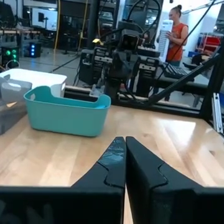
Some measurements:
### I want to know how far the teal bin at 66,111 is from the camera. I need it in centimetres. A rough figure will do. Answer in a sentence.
I'd say 46 centimetres.

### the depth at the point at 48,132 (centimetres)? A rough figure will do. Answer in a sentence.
It's 49 centimetres away.

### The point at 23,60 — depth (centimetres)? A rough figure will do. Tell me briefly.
Estimated at 373 centimetres.

